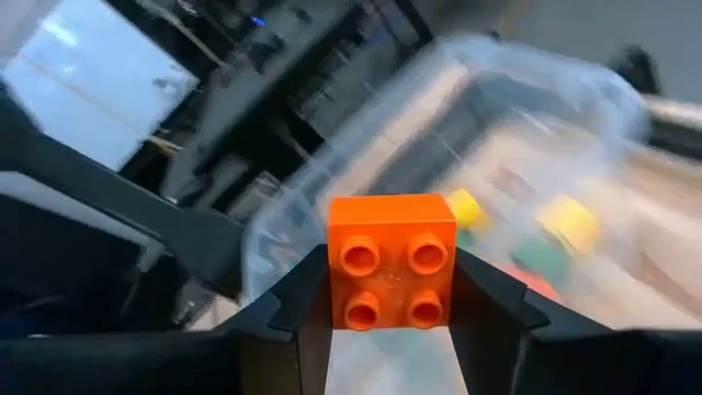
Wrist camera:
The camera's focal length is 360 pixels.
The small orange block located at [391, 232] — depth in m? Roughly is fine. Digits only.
0.09

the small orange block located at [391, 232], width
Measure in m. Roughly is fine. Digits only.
0.03

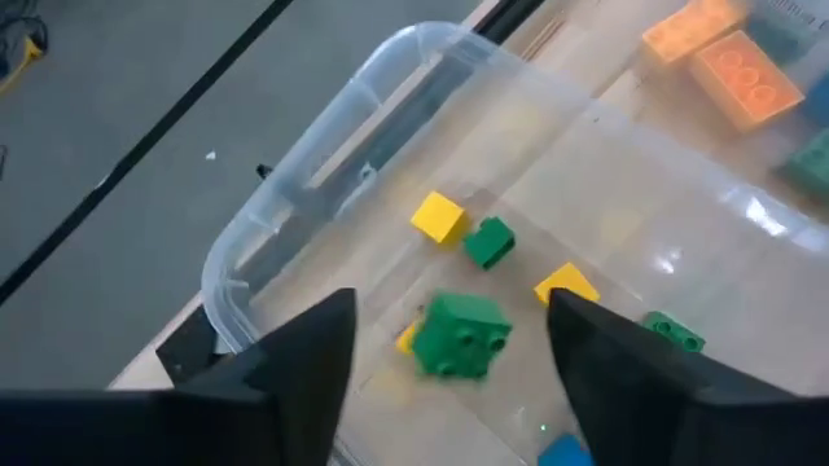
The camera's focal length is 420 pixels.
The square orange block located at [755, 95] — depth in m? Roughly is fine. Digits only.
0.28

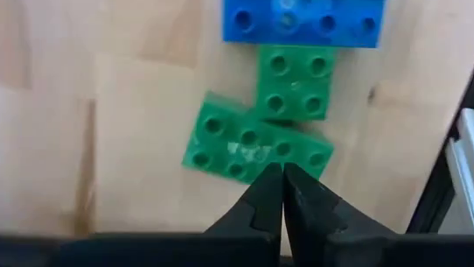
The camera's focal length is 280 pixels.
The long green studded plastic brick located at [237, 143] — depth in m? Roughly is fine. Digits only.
0.14

